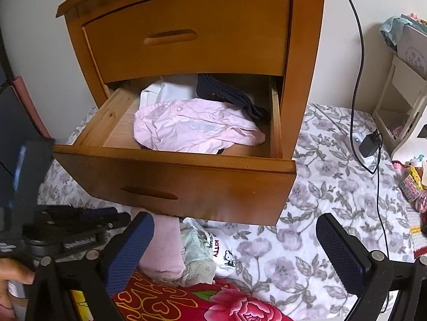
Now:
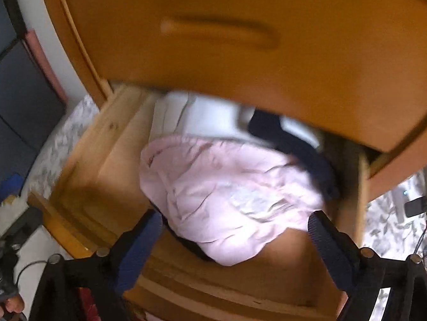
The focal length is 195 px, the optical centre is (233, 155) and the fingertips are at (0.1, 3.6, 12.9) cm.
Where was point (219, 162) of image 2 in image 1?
[180, 107]
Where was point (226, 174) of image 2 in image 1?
[186, 114]
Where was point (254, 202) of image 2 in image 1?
[205, 126]
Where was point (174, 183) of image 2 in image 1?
[156, 123]
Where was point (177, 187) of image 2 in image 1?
[157, 125]
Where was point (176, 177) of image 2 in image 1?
[157, 119]
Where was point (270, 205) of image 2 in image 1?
[216, 128]
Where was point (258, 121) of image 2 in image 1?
[201, 84]
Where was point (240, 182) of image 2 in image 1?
[195, 117]
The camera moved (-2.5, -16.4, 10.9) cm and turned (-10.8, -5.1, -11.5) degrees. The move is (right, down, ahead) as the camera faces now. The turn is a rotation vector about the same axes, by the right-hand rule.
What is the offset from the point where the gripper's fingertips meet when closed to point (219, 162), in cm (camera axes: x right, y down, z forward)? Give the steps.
In image 1: (180, 107)
Lens distortion: small
Corrected for the turn = (180, 107) rotated by (10.8, 5.1, 11.5) degrees = (210, 58)
Shift in y = 58 - 162 = -104 px
Pixels from centre = 58 - 155 = -97 px
Depth = (focal length * move down - pixels from centre * move ahead) / shift = (195 * (-16.4) - (-97) * 10.9) / (-104) = (-3198 - (-1057.3)) / (-104) = -2140.7 / (-104) = 20.6 cm
Right of the camera = (x - centre x) * depth / focal length = (219 - 233) * 20.6 / 195 = -1.5 cm
Down from the camera = (y - centre y) * depth / focal length = (162 - 155) * 20.6 / 195 = 0.7 cm
From the fingertips = (right, down, depth) - fingertips = (-1.5, 0.7, 20.6) - (0.1, 3.6, 12.9) = (-1.6, -2.9, 7.7) cm
If I closed now, would that point be between the fingertips? no
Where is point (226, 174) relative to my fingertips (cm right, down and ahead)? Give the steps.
In image 1: (186, 114)
Lens distortion: small
Corrected for the turn = (186, 114) rotated by (10.8, 5.1, 11.5) degrees = (215, 67)
Shift in y = 67 - 174 = -107 px
Pixels from centre = 67 - 155 = -88 px
Depth = (focal length * move down - pixels from centre * move ahead) / shift = (195 * (-16.4) - (-88) * 10.9) / (-107) = (-3198 - (-959.2)) / (-107) = -2238.8 / (-107) = 20.9 cm
Right of the camera = (x - centre x) * depth / focal length = (226 - 233) * 20.9 / 195 = -0.8 cm
Down from the camera = (y - centre y) * depth / focal length = (174 - 155) * 20.9 / 195 = 2.0 cm
From the fingertips = (right, down, depth) - fingertips = (-0.8, 2.0, 20.9) - (0.1, 3.6, 12.9) = (-0.9, -1.6, 8.0) cm
If I closed now, would that point be between the fingertips? no
